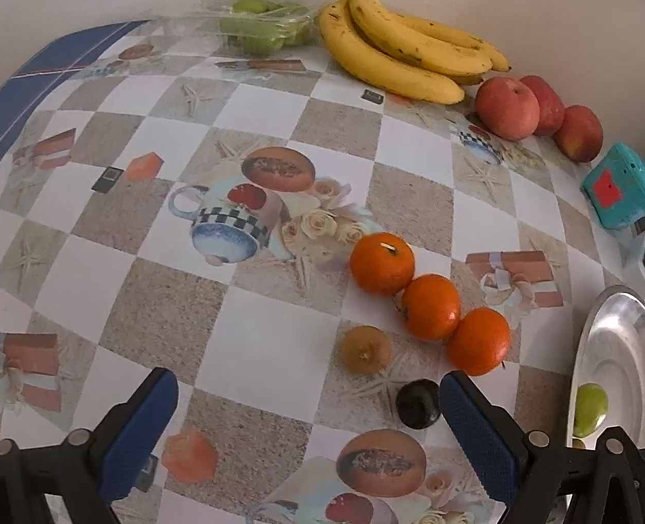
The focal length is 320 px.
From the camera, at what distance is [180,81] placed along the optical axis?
24.9cm

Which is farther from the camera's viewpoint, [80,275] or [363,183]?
[363,183]

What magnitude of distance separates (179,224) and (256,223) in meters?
0.051

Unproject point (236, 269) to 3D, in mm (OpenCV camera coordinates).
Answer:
(-51, 4, 181)

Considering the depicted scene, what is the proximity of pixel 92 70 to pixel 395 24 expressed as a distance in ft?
1.159

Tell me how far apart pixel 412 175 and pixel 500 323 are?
12.9 centimetres

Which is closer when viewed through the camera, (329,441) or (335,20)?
(329,441)

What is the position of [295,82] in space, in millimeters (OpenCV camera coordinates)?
(-24, -171, 265)

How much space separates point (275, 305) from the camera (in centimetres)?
17.5

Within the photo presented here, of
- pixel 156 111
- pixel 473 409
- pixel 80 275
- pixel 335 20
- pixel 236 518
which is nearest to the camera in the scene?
pixel 473 409

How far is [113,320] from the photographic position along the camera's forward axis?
15.4 cm

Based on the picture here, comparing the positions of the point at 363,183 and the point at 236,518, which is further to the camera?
the point at 363,183

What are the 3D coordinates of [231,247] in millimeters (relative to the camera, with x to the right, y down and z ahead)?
(-55, -9, 186)

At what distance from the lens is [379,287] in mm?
167

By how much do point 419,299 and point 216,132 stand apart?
19.3 cm

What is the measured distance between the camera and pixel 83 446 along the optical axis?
0.169 ft

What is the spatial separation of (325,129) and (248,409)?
0.209 m

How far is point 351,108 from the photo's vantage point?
254 mm

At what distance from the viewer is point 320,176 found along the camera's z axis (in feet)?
0.714

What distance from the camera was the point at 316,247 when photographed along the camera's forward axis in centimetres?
19.4

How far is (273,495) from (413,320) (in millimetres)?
119

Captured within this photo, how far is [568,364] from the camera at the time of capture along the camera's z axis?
184mm

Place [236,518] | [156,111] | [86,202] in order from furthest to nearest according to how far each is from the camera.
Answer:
1. [156,111]
2. [86,202]
3. [236,518]
